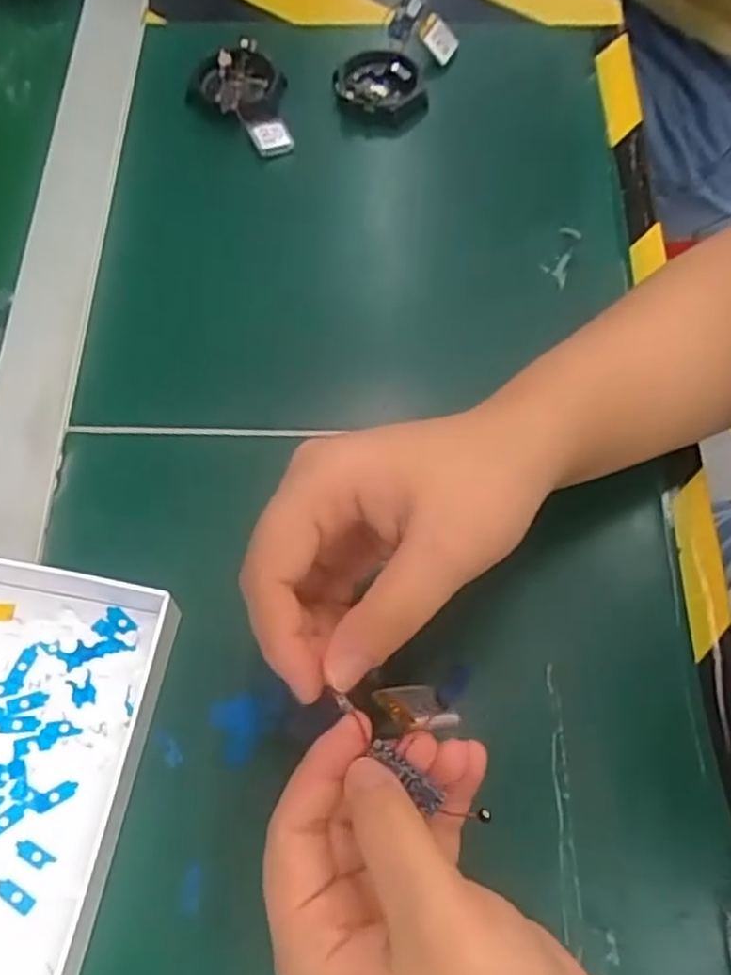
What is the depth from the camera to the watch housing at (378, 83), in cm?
43.5
